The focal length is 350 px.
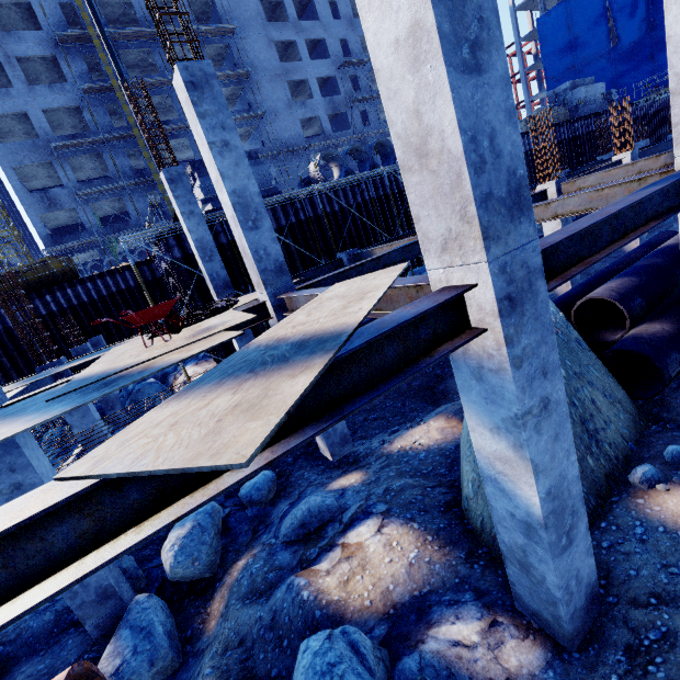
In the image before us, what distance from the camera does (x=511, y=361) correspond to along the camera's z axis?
2674 mm

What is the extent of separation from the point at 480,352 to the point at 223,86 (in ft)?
148

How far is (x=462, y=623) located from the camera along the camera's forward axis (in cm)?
397

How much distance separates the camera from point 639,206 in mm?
4040

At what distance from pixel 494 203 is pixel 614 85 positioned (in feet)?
204

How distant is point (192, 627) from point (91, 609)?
5.52 ft

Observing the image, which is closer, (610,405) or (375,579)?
(375,579)

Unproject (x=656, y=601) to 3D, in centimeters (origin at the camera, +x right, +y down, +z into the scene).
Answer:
(310, 257, 347)

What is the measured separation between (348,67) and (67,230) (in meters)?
37.9

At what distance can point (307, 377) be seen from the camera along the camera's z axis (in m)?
1.81

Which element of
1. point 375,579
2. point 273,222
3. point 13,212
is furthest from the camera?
point 13,212

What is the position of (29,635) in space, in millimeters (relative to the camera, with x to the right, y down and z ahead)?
(-5984, 5688, 6633)

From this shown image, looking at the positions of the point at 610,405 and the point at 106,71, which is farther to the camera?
the point at 106,71

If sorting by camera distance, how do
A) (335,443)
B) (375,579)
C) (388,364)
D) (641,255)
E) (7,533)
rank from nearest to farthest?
(7,533), (388,364), (375,579), (335,443), (641,255)

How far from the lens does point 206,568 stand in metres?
6.68

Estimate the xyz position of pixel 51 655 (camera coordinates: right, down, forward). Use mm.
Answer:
(-5269, 5748, 6287)

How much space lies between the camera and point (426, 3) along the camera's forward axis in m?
2.09

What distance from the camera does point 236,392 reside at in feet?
6.50

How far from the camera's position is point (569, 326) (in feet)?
20.9

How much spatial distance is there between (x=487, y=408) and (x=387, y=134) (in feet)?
173

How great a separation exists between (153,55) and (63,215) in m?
18.4

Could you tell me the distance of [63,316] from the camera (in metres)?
19.1

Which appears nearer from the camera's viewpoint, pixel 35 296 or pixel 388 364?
pixel 388 364
